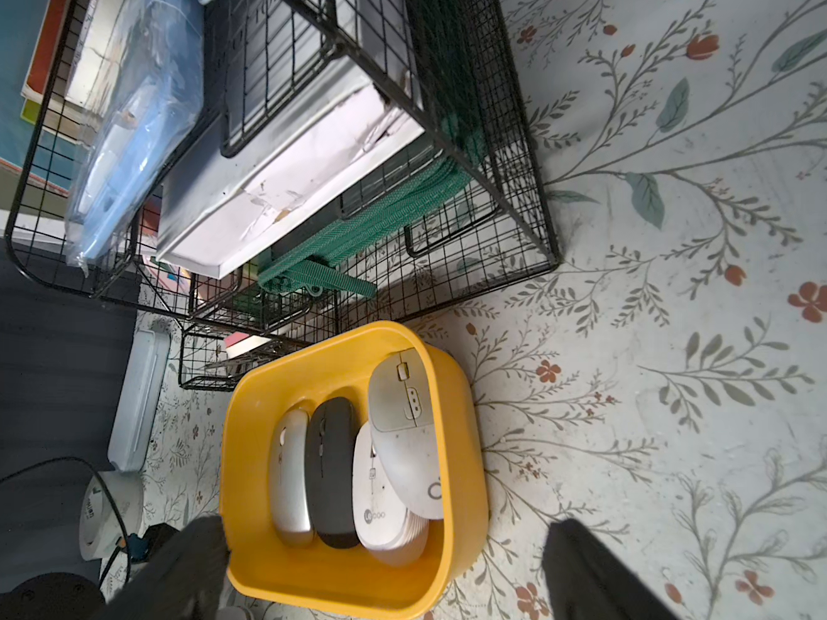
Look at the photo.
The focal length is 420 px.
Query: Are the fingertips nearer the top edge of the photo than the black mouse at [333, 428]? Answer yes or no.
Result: No.
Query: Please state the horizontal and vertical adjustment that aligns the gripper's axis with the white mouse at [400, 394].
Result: It's 5 mm to the right and 101 mm down in the gripper's frame.
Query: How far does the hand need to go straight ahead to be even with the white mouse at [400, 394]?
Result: Something like 177 mm.
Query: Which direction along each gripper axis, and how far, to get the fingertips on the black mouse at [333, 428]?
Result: The TCP reaches the black mouse at [333, 428] after a tool-frame translation of 52 mm to the left, 172 mm down and 222 mm forward.
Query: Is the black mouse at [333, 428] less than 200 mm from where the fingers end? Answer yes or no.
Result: No.
